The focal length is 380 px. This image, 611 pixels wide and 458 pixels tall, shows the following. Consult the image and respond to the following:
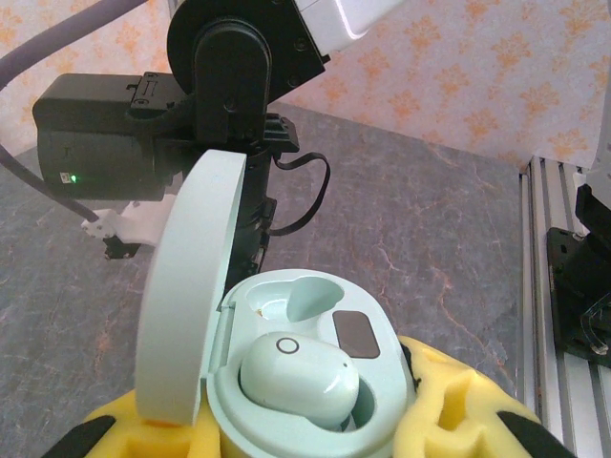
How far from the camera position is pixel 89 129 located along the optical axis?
0.638ft

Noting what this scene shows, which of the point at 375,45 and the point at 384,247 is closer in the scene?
the point at 384,247

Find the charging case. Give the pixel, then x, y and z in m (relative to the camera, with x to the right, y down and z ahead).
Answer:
(315,439), at (0.002, 0.032, 0.057)

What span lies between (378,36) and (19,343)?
0.667 metres

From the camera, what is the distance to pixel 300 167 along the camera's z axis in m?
0.578

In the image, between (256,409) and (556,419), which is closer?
(256,409)

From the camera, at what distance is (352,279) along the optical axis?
42.1 cm

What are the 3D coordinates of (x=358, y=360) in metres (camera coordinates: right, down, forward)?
(0.011, 0.025, 0.073)

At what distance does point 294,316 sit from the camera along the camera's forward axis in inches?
3.91

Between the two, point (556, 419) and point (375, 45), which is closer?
point (556, 419)

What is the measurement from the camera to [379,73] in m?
0.688

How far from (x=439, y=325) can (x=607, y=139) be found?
8.56 inches

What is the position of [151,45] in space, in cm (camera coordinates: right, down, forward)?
(-29.7, -36.6, 73.9)

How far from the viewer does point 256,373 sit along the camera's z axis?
62mm

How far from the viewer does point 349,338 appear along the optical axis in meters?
0.078

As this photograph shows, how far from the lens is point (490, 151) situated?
27.12 inches

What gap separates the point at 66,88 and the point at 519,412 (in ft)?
0.765

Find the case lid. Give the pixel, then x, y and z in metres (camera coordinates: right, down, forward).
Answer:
(186,305), at (-0.016, 0.011, 0.054)

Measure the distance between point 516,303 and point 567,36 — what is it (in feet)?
1.381
